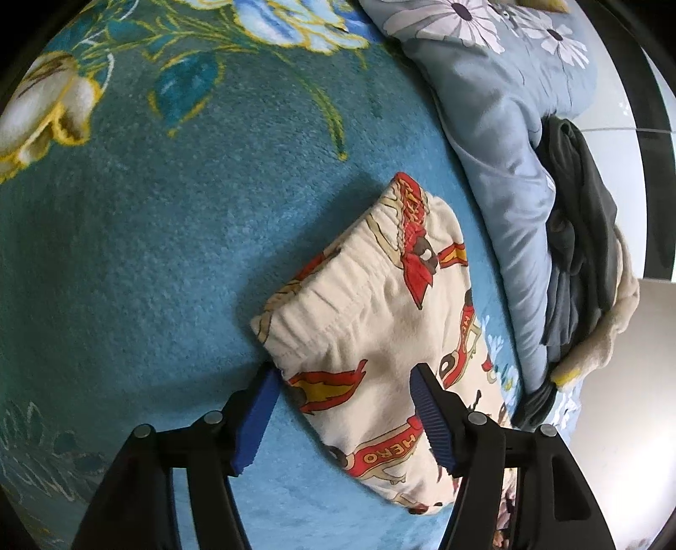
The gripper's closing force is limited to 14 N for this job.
Next: the teal bed blanket at (x=148, y=254) or the spot at (x=320, y=205), which is closer to the camera?
Answer:
the teal bed blanket at (x=148, y=254)
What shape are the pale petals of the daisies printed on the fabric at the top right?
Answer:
Long and narrow
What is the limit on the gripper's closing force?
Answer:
14 N
So how far is the spot at (x=302, y=267) from the teal bed blanket at (x=148, y=254)? No need to be exact.
Answer:
approx. 7 cm
Who's farther from the camera here, the spot at (x=530, y=193) or the spot at (x=135, y=210)?
Answer:
the spot at (x=530, y=193)
Estimate how far from the lens the spot at (x=473, y=112) is. No need to be exact.
Answer:
approx. 14 cm
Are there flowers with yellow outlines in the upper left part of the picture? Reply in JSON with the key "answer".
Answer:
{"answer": "yes"}
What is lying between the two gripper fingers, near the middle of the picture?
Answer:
It is a cream piece of clothing with a red and yellow printed pattern.
